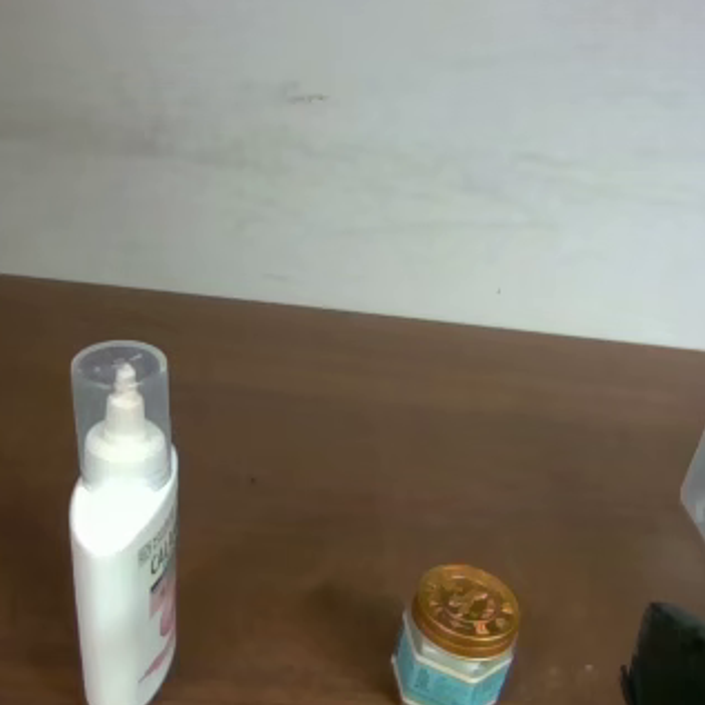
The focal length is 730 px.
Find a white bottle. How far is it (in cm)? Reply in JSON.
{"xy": [125, 490], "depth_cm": 22.6}
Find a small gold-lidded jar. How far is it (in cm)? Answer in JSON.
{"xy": [452, 659], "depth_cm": 26.4}
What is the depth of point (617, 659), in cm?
31.9
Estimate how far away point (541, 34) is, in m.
0.520
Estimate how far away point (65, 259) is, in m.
0.631
